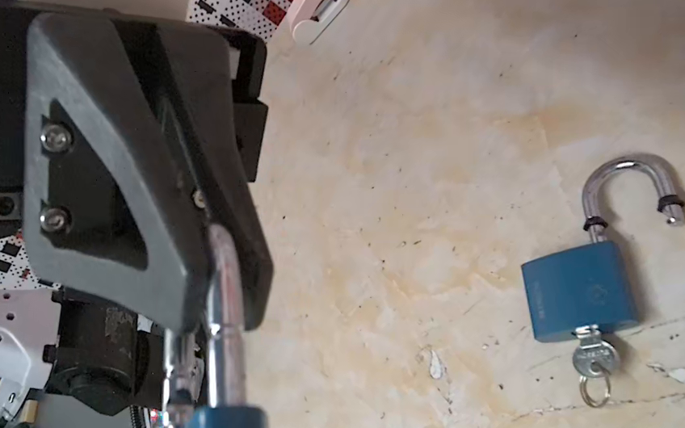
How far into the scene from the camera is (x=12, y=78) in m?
0.13

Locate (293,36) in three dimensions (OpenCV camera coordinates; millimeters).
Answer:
(-53, -169, 559)

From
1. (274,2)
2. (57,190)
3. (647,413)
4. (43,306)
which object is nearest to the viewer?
(57,190)

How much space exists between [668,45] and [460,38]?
0.14m

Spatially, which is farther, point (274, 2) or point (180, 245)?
point (274, 2)

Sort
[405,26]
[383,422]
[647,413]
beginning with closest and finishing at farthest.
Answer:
1. [647,413]
2. [383,422]
3. [405,26]

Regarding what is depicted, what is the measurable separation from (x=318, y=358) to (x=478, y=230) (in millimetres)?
144

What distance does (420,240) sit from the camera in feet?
1.29

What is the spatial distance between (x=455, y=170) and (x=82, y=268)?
1.002 ft

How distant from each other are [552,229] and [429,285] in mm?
79

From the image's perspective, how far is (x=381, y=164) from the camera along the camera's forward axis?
441mm

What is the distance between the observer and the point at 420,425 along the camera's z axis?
0.34m

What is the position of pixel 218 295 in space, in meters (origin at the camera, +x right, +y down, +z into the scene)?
(-0.021, 0.013, 0.091)

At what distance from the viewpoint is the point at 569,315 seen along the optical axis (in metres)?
0.30

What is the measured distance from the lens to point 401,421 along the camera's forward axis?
35.3cm

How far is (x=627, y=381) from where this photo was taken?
287mm

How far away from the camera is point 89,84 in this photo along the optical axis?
11.0 cm

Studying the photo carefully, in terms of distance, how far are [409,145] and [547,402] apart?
0.19 metres

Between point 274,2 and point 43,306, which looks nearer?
point 43,306

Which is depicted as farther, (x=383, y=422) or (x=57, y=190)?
(x=383, y=422)

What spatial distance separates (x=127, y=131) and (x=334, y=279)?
334 millimetres

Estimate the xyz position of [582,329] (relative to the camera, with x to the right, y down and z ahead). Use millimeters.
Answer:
(110, 52, 294)

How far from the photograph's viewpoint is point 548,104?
1.198 ft
